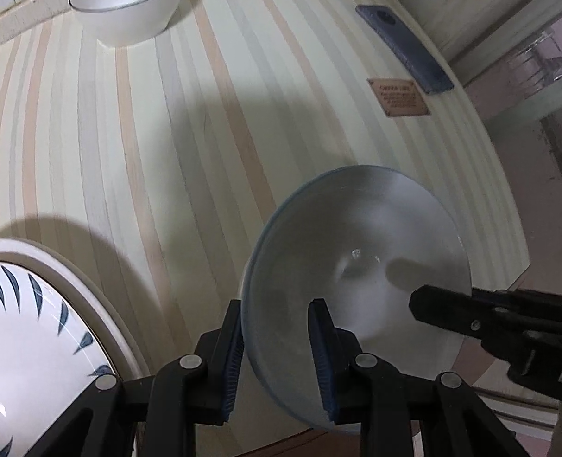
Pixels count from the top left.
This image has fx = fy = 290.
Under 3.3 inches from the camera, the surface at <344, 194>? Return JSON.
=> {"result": false}
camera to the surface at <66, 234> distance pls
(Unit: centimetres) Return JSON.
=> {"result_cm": 16}
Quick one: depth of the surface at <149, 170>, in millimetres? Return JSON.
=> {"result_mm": 184}
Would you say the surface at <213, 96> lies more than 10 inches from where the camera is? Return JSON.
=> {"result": false}
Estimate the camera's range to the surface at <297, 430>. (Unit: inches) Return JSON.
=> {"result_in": 7}
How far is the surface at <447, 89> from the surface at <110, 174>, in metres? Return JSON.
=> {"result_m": 0.38}
